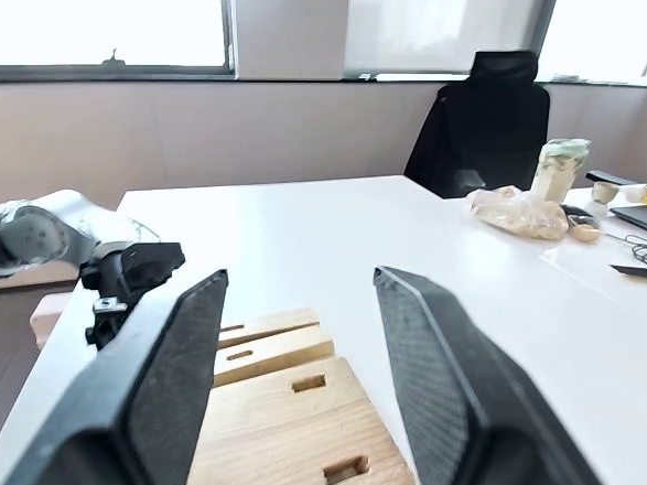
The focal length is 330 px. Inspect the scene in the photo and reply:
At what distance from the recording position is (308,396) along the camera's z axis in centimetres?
30.9

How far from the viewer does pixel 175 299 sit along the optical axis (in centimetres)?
7.4

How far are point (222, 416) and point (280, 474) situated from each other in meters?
0.073

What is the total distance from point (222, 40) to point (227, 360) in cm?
130.6

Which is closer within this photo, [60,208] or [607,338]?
[60,208]

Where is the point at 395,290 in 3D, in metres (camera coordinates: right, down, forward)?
(0.019, 0.013, 0.087)

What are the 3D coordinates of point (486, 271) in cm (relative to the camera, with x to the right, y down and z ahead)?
(26.7, 4.8, 55.6)

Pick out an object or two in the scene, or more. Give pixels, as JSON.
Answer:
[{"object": "black swivel chair", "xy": [485, 117]}]

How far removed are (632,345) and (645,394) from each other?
82 millimetres

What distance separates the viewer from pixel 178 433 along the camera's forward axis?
6.5 centimetres

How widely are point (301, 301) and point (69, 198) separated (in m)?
0.289

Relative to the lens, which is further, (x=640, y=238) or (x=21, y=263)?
(x=640, y=238)

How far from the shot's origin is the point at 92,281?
0.283 m

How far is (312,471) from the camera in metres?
0.252

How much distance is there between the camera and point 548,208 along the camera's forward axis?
0.676 m

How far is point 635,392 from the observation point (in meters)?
0.357

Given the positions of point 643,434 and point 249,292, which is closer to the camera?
point 643,434

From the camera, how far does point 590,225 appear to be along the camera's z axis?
68.1 centimetres
